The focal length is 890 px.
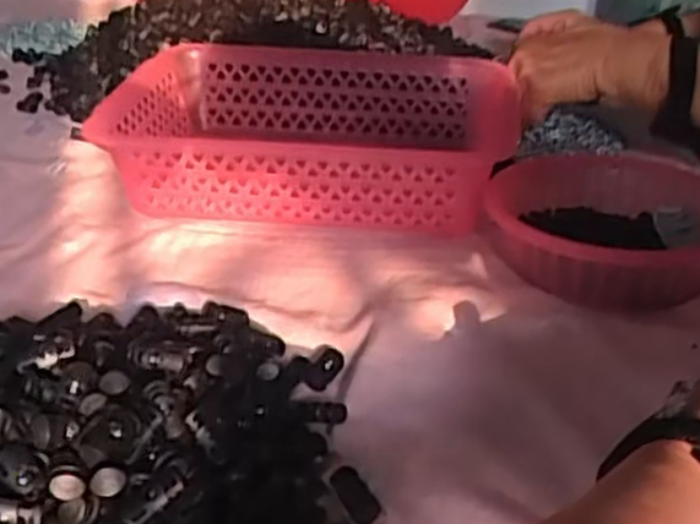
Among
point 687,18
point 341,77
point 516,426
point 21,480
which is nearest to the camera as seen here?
point 21,480

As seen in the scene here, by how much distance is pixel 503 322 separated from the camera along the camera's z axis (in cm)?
53.1

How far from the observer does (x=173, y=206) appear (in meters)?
0.640

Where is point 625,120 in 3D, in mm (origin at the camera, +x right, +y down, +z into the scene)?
(249, -128, 793)

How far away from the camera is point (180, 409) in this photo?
0.396 m

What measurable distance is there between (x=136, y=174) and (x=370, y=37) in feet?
1.347

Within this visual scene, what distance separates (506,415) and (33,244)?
34.3 cm

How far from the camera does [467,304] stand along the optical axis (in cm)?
54.1

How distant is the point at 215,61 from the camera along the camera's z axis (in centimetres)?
76.5

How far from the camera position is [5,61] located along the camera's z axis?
0.997m

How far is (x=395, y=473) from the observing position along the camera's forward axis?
1.349 ft

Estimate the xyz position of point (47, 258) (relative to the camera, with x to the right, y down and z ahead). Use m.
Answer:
(-0.199, -0.002, 0.594)

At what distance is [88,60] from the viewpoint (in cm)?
92.5

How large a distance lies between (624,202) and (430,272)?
0.560 feet

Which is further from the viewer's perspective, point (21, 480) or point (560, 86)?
point (560, 86)

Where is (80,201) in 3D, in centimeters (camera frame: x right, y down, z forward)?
(-20.6, -4.6, 68.8)

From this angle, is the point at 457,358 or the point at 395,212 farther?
the point at 395,212

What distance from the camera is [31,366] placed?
411 millimetres

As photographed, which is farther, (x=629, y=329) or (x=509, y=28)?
(x=509, y=28)

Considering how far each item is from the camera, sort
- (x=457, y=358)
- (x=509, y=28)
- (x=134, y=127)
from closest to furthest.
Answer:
(x=457, y=358)
(x=134, y=127)
(x=509, y=28)

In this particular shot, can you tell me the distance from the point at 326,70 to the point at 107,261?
26.9 cm

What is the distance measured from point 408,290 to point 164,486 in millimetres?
240

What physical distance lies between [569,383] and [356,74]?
0.373 metres
